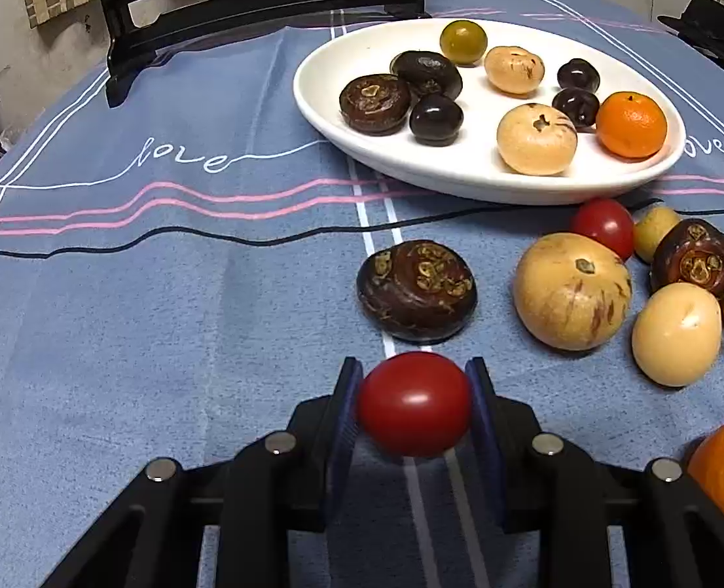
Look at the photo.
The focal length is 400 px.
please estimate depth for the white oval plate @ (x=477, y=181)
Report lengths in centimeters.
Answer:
around 14.7 centimeters
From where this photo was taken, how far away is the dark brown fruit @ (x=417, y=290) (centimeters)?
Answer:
around 13.7 centimeters
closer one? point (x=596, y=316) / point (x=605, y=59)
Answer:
point (x=596, y=316)
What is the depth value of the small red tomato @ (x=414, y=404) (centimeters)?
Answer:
around 9.8 centimeters
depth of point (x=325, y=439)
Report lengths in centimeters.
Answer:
around 8.6 centimeters
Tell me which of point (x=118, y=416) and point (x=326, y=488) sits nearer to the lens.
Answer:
point (x=326, y=488)
